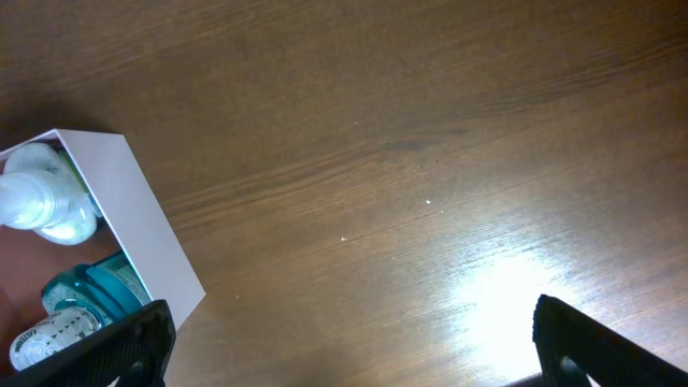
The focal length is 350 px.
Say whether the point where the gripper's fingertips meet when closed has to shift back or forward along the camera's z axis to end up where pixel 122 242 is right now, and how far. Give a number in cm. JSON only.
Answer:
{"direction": "forward", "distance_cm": 18.7}

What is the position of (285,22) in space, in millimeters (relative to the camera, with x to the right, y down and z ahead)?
(-56, -172, 352)

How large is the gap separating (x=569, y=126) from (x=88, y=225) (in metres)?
0.474

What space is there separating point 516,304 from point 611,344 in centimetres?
38.3

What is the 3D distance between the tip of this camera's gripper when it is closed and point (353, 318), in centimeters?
32.0

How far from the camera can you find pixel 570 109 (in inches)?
14.95

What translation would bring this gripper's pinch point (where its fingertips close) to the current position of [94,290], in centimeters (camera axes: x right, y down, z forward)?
(-18.7, 4.0, 16.7)

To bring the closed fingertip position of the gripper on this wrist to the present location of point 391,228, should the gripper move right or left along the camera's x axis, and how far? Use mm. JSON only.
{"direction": "right", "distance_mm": 56}

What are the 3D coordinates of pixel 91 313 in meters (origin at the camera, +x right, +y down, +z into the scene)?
(-0.180, 0.088, 0.250)

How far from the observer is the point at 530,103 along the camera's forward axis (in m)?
0.377

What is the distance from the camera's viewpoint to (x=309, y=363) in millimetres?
399

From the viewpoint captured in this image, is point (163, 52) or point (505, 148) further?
point (505, 148)

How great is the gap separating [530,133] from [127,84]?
1.404 ft

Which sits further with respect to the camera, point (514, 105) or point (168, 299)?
point (514, 105)

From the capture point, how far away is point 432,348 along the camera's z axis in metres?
0.405

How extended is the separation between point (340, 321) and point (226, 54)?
0.312m

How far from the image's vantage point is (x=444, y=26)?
1.185ft

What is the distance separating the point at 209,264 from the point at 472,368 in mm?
328

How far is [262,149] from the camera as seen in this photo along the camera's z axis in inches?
14.40

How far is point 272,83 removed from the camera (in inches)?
14.10

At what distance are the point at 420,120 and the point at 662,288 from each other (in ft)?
1.174

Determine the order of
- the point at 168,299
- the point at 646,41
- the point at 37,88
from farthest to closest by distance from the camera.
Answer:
the point at 646,41 → the point at 37,88 → the point at 168,299

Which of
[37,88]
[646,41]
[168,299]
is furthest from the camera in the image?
[646,41]

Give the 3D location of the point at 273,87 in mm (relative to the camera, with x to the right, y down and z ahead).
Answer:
(-69, -108, 359)

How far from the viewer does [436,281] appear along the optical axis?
396 millimetres

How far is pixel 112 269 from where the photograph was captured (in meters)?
0.285
